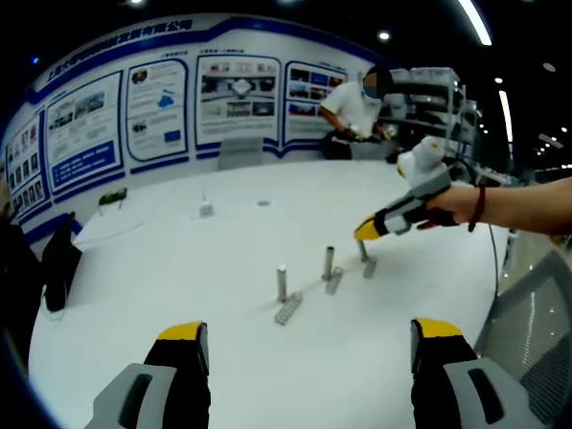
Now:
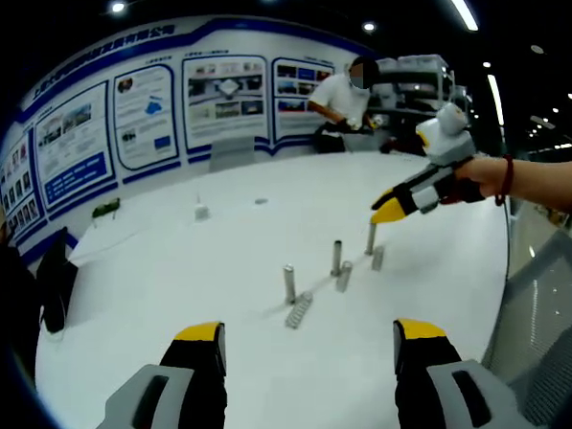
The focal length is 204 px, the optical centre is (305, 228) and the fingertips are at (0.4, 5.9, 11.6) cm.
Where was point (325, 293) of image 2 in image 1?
[315, 295]
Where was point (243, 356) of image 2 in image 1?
[233, 348]
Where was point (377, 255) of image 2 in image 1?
[369, 263]
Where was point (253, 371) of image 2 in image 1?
[241, 361]
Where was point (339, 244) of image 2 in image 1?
[331, 250]
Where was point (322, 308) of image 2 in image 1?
[311, 308]
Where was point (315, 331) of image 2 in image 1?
[304, 330]
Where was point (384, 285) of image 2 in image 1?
[374, 291]
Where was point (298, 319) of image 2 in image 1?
[286, 317]
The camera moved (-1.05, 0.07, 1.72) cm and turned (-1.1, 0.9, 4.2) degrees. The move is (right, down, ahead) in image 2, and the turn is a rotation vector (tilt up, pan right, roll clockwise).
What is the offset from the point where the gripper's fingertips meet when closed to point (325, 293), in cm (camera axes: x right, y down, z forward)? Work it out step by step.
In image 1: (315, 295)
Lens distortion: small
Without the rotation = (315, 295) rotated by (1.1, -0.9, -4.2) degrees = (316, 290)
Shift in x = 316 − 325 = -9 px, too small to triangulate
Estimated depth ≈ 26.8 cm
Right of the camera ≈ 2.7 cm
Down from the camera ≈ 8.9 cm
Offset = (right, down, depth) − fingertips = (2.7, 8.9, 26.8) − (0.4, 5.9, 11.6) = (2.3, 3.0, 15.2) cm
Would the fingertips close on that exact spot? no
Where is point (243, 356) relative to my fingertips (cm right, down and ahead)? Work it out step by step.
In image 1: (233, 348)
Lens distortion: too large to triangulate
Estimated depth ≈ 18.2 cm
Right of the camera ≈ -6.7 cm
Down from the camera ≈ 14.0 cm
Offset = (right, down, depth) − fingertips = (-6.7, 14.0, 18.2) − (0.4, 5.9, 11.6) = (-7.1, 8.1, 6.6) cm
Would the fingertips close on that exact spot? no
